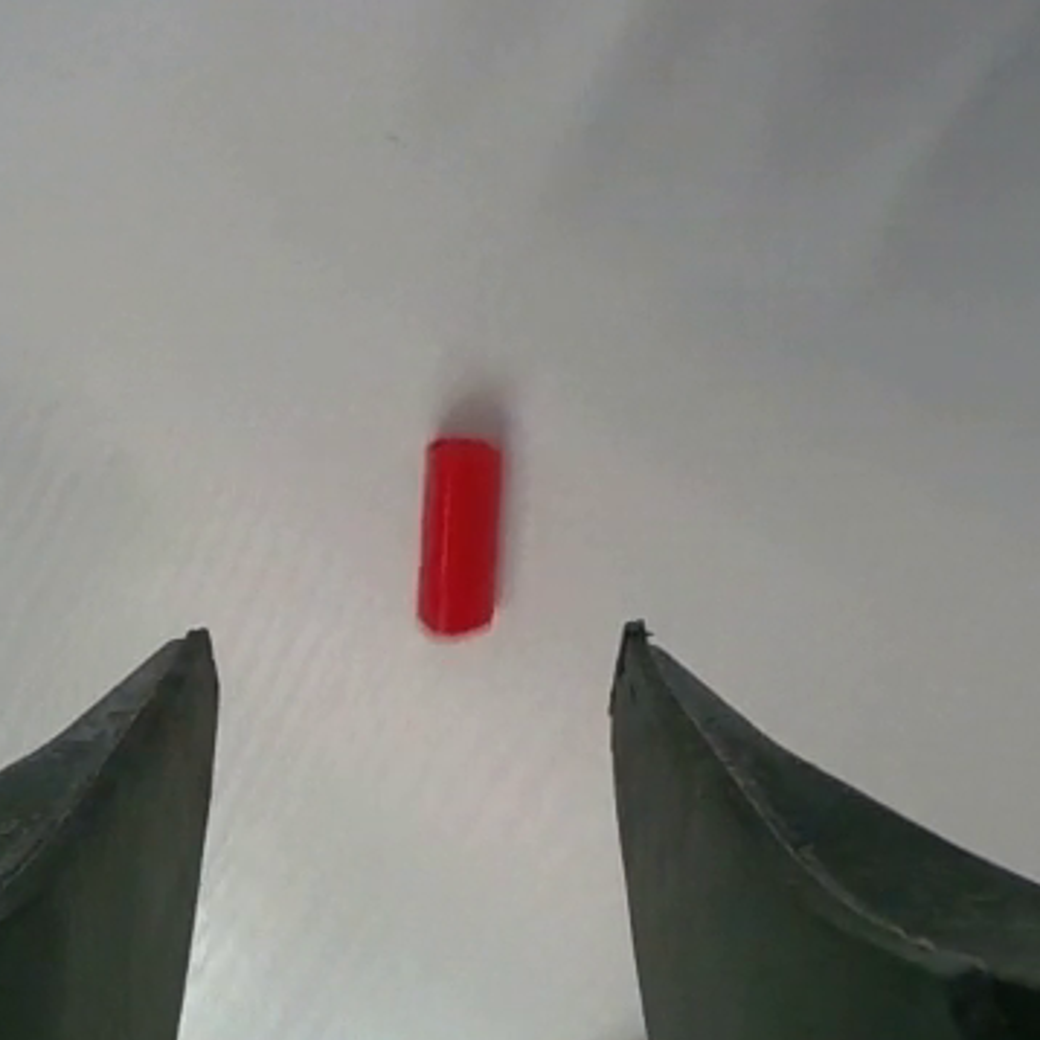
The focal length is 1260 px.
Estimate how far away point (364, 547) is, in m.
0.213
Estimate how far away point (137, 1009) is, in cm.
10.6
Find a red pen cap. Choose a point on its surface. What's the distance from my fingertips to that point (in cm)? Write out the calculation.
Where the fingertips would meet: at (415, 662), depth ≈ 14.9 cm
Red pen cap: at (454, 533), depth ≈ 20.2 cm
Forward = object depth - fingertip depth = 20.2 - 14.9 = 5.3 cm
Right of the fingertips ≈ 0.6 cm
Down from the fingertips ≈ -1.5 cm
Straight-line distance = √(forward² + right² + down²) = √(5.3² + 0.6² + (-1.5)²) = 5.5 cm
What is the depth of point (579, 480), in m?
0.202
